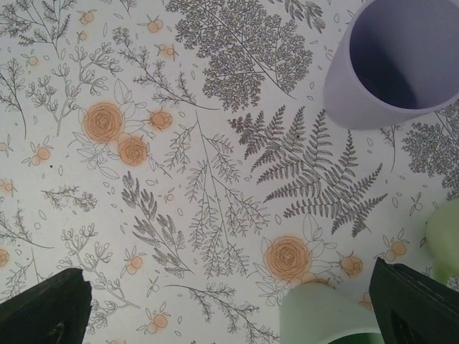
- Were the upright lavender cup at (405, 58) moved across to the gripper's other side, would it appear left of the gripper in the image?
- Yes.
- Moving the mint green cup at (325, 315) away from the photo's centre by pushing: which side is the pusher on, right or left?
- Left.
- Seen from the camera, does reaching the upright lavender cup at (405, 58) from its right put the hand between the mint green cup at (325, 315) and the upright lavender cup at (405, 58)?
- No.
